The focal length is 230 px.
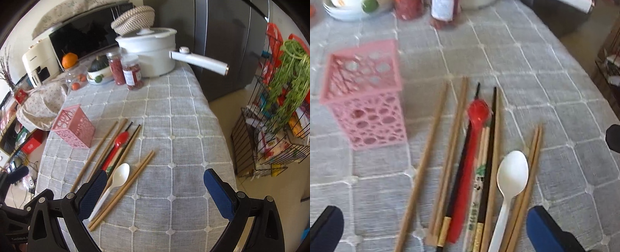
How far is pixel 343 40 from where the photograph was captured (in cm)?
36.5

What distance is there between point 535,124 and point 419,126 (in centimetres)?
15.8

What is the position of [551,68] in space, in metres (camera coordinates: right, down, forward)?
(0.156, -0.103, 0.385)

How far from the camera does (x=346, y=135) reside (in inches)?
8.77

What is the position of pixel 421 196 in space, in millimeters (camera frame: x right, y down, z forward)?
(-46, 76, 235)

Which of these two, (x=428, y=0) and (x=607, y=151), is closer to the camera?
(x=607, y=151)

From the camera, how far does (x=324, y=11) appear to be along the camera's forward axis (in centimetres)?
41.0

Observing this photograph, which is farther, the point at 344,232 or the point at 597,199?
the point at 597,199

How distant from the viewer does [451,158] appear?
26.2 cm

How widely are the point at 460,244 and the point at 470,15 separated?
1.391 feet

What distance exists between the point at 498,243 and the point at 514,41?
35.3 cm

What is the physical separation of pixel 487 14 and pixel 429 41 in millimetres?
167

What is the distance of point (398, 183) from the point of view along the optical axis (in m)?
0.240

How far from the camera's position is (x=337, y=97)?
0.176m

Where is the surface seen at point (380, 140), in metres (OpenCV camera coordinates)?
(-0.098, 0.016, 0.252)

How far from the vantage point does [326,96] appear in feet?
0.591

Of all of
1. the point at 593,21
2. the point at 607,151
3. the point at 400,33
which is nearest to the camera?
the point at 607,151

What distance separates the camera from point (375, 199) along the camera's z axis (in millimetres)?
226

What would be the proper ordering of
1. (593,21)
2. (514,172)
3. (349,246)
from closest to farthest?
(349,246) < (514,172) < (593,21)

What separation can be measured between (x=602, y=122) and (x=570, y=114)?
2.57 inches

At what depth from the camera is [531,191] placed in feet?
0.824

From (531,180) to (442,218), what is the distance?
0.368 ft

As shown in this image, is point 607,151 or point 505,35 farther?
point 505,35
